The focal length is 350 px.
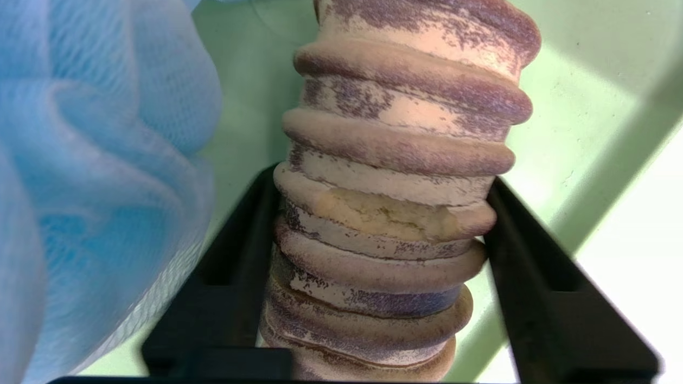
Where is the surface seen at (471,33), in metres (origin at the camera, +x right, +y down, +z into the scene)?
(0.029, -0.035, 0.077)

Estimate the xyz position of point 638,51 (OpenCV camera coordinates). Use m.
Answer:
(0.097, -0.046, 0.113)

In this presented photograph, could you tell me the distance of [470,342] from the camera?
154 mm

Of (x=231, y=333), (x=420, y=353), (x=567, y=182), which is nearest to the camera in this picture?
(x=231, y=333)

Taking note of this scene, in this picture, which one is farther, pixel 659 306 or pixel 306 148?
pixel 659 306

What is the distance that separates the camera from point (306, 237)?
0.092 m

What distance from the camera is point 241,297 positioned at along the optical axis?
77mm

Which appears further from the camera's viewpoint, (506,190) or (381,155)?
(506,190)

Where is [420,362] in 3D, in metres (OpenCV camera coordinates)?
(0.023, 0.050, 0.102)

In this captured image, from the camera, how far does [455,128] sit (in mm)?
81

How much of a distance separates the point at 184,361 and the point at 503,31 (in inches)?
3.72

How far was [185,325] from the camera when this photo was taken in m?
0.070

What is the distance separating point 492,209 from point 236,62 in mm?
89

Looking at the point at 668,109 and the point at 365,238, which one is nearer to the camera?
the point at 365,238

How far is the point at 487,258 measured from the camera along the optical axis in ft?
0.333

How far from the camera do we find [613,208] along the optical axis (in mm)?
135

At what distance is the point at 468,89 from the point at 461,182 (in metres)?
0.023

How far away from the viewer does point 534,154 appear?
12.5 cm

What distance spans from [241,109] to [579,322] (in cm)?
10.7

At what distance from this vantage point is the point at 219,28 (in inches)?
4.21

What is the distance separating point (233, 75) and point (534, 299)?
0.104 m

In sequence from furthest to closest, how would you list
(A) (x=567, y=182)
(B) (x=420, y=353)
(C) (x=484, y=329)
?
1. (C) (x=484, y=329)
2. (A) (x=567, y=182)
3. (B) (x=420, y=353)

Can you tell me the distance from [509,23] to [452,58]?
0.015m
